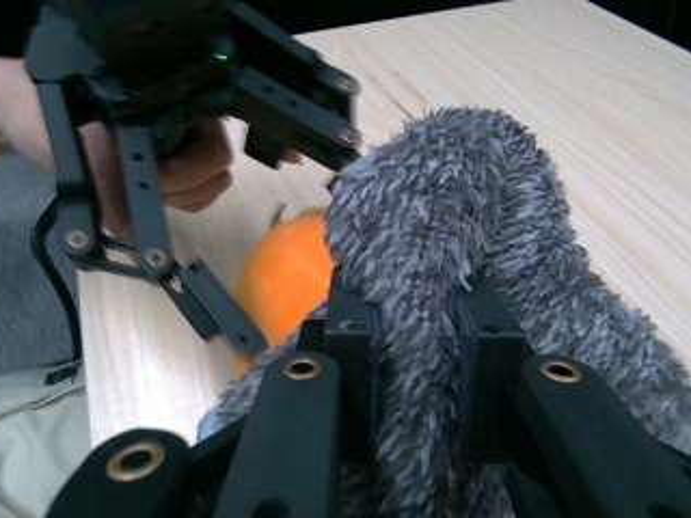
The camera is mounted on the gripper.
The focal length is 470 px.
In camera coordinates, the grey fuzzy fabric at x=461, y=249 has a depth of 8.2 cm.
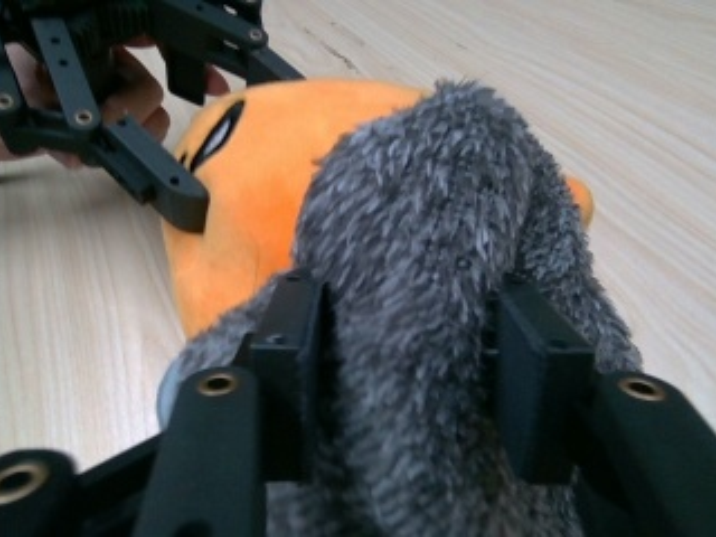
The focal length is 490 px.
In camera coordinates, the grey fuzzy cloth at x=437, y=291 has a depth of 7.9 cm.
